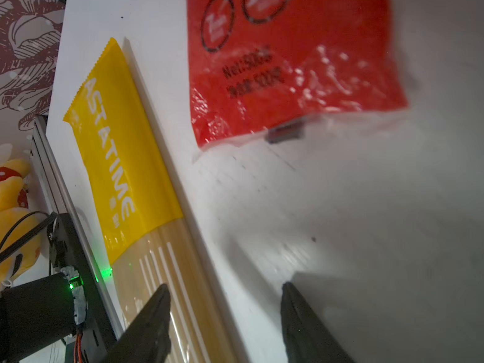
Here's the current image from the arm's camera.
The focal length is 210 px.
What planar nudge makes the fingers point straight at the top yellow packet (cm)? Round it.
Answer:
Left by 6 cm, up by 1 cm.
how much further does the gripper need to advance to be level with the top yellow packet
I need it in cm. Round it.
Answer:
5 cm.
